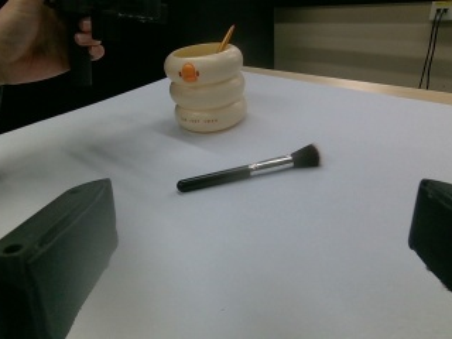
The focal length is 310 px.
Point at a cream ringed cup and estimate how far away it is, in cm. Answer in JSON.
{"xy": [208, 88], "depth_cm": 37.6}
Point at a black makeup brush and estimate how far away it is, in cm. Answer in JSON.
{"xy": [250, 170], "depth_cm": 31.1}
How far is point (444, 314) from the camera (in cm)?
17.4
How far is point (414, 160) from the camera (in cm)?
30.5
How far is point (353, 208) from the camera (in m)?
0.257
